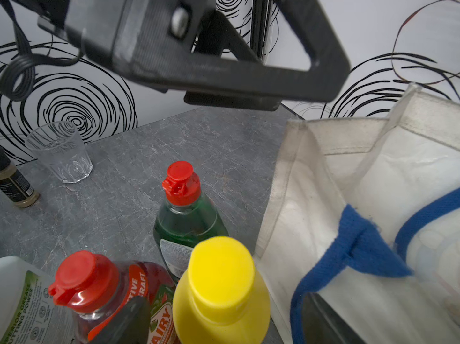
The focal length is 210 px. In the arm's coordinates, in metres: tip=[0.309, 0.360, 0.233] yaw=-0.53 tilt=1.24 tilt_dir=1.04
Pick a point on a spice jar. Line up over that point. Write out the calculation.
Spice jar: at (5, 177)
Spot straight below the gripper: (226, 303)
Error right in the picture ≈ -0.364 m
Error up in the picture ≈ 0.216 m
Picture right, in the arm's axes = (cos(yaw), sin(yaw)) = (cos(-0.53), sin(-0.53)) = (0.863, -0.506)
Picture up, in the arm's axes = (-sin(yaw), cos(yaw)) = (0.506, 0.863)
Move = error right × picture right + error up × picture up = -0.364 × (0.863, -0.506) + 0.216 × (0.506, 0.863) = (-0.205, 0.371) m
Target = tip + move = (0.309, 0.360) + (-0.205, 0.371) = (0.104, 0.731) m
Length of the move = √((-0.205)² + 0.371²) = 0.424 m
Already lined up (within 0.02 m)? 0.424 ≥ 0.02, so no
